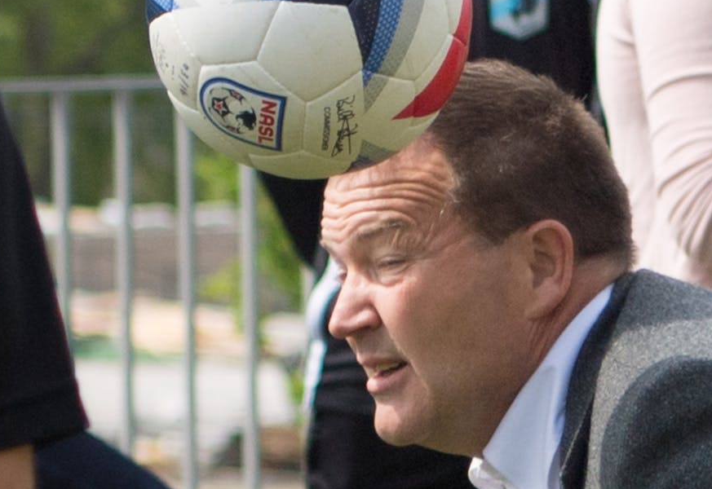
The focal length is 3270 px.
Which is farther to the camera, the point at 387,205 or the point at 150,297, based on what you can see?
the point at 150,297

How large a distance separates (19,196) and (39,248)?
0.07m

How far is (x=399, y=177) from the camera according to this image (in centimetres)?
484

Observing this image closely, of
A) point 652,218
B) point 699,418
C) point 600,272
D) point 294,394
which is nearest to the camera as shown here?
point 699,418

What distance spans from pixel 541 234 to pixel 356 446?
6.57 feet

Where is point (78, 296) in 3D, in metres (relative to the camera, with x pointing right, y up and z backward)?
(-1.60, -0.30, -18.90)

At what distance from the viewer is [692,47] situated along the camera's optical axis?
5520 millimetres

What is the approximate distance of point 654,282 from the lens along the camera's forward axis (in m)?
4.46

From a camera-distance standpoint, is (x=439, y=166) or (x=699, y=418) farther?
(x=439, y=166)

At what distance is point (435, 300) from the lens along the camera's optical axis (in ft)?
15.7

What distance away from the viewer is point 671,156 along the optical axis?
560 cm

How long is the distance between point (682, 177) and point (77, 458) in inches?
51.4

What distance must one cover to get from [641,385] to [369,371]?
1243 mm

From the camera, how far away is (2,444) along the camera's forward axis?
2.62m

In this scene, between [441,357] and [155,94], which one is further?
[155,94]

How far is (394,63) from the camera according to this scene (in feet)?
14.0

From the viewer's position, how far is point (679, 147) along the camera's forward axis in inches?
220

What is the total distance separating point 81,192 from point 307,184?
43.0 metres

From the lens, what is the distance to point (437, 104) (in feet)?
14.6

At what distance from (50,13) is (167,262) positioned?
38.5 meters

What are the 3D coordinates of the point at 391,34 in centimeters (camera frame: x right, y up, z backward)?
(5, 27, -424)

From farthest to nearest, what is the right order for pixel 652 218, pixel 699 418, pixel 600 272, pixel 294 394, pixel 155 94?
1. pixel 294 394
2. pixel 155 94
3. pixel 652 218
4. pixel 600 272
5. pixel 699 418

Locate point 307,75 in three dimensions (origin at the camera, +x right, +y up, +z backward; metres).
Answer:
(-0.06, 0.22, -4.18)
